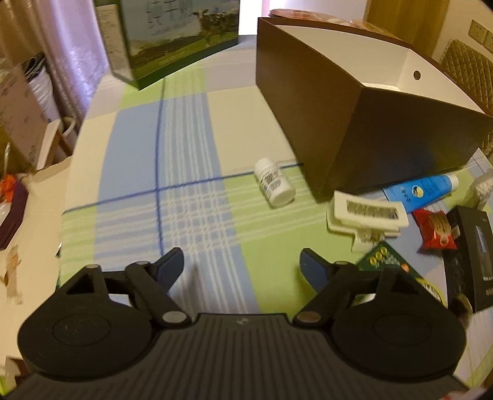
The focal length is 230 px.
The true length of the small white bottle at column 278, row 190, not its pixel size, is 5.1 cm.
The width of the small white bottle at column 278, row 190 is 2.5 cm.
The nearer to the camera, of the milk carton case at column 151, row 39 and the red snack at column 433, row 225, is the red snack.
